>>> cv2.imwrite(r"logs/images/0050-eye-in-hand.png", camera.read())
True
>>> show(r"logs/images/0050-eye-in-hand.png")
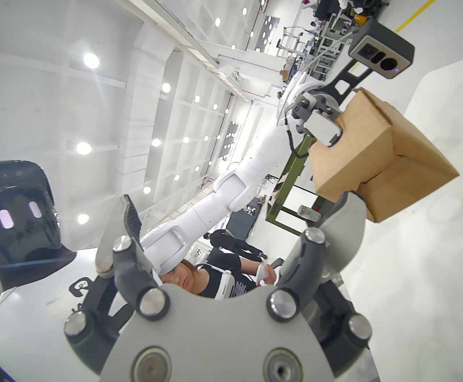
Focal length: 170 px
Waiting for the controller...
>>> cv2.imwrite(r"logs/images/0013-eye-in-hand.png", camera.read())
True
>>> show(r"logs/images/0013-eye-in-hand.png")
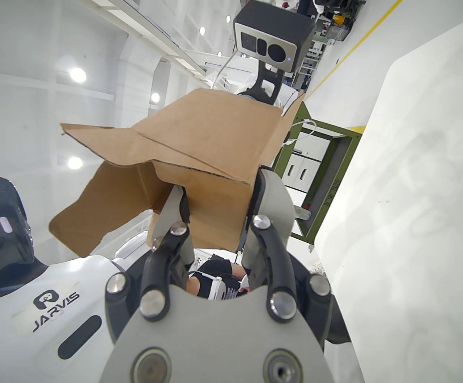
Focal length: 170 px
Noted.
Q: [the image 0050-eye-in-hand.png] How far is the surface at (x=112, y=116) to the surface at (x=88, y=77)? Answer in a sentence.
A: The segment joining the surface at (x=112, y=116) and the surface at (x=88, y=77) has a length of 0.82 m.
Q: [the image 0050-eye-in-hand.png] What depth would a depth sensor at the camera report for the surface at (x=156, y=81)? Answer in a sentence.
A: From where the picture was taken, the surface at (x=156, y=81) is about 3.98 m away.
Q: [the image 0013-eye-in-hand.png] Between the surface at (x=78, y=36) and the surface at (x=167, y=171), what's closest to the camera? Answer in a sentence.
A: Measured from the camera, the closer of the surface at (x=78, y=36) and the surface at (x=167, y=171) is the surface at (x=167, y=171).
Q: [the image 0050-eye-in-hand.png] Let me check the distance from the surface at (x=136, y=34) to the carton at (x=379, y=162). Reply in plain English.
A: Straight-line distance, the surface at (x=136, y=34) to the carton at (x=379, y=162): 4.90 m.
